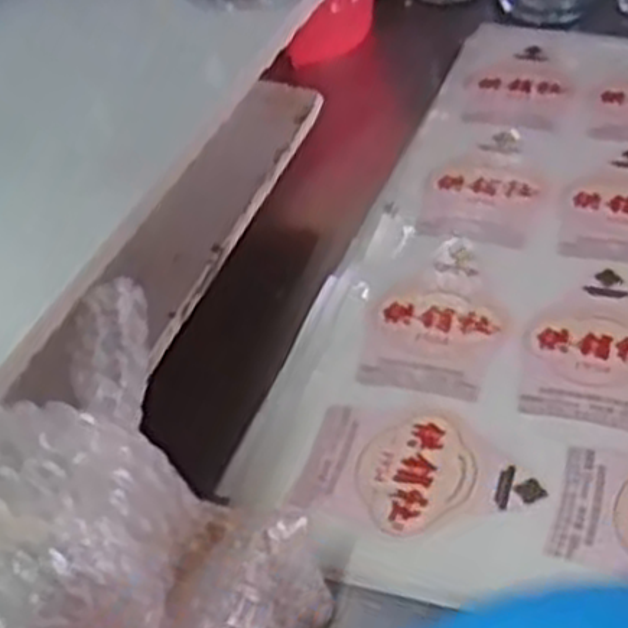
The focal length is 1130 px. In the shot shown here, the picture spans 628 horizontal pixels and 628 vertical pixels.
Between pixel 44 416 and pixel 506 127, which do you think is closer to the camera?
pixel 44 416

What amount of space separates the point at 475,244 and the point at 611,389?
112 millimetres

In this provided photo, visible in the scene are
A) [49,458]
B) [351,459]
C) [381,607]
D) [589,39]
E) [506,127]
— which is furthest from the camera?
[589,39]

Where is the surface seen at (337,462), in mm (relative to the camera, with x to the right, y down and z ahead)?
(9, 58, 449)

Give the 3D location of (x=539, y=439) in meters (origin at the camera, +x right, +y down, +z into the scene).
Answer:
(0.090, 0.050, 0.447)

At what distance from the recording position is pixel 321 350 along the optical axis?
0.500 m

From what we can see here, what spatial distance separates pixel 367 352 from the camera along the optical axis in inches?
19.38

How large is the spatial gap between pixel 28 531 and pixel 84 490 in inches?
0.94

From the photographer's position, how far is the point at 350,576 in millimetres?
410

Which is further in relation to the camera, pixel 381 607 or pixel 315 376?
pixel 315 376

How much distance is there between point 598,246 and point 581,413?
107 millimetres

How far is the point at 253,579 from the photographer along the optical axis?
1.175ft

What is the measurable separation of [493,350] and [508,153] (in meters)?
0.153

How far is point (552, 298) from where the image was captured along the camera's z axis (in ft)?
1.662

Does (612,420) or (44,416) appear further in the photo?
(612,420)

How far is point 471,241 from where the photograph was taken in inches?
21.46

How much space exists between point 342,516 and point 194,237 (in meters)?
0.134

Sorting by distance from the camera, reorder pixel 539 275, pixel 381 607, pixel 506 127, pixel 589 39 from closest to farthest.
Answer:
pixel 381 607 < pixel 539 275 < pixel 506 127 < pixel 589 39

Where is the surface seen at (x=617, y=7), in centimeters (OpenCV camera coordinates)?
(19.8, -20.0, 71.8)

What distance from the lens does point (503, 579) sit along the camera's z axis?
15.91 inches

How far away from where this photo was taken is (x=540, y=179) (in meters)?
0.576

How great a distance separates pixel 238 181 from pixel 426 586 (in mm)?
205

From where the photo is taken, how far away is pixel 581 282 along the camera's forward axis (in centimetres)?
51.4
